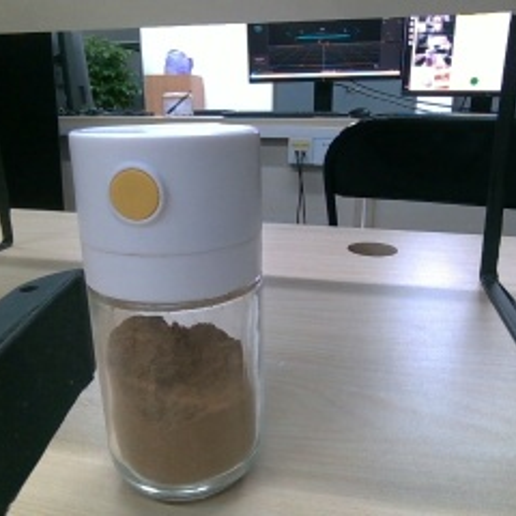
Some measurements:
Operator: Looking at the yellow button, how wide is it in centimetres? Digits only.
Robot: 1.4
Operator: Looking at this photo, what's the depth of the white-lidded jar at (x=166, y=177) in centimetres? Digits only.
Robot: 12.6
